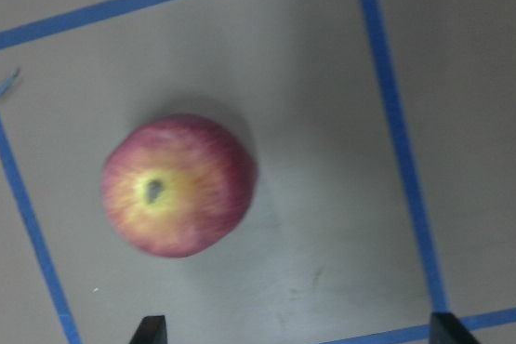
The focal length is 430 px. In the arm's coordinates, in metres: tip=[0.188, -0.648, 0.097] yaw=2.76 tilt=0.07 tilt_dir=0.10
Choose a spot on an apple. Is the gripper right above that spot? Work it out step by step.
Apple: pixel (179, 177)
Where the gripper would land: (294, 238)
Error right in the image ≈ -0.059 m
Error up in the image ≈ 0.045 m
Image right, in the arm's axes = (cos(yaw), sin(yaw)) = (cos(2.76), sin(2.76)) = (-0.928, 0.372)
Image up, in the arm's axes = (-sin(yaw), cos(yaw)) = (-0.372, -0.928)
Move = error right × image right + error up × image up = -0.059 × (-0.928, 0.372) + 0.045 × (-0.372, -0.928) = (0.038, -0.064) m
New position = tip + move = (0.188, -0.648) + (0.038, -0.064) = (0.226, -0.712) m
Length of the move = √(0.038² + (-0.064)²) = 0.074 m
Lined up (within 0.02 m)? 0.074 ≥ 0.02, so no
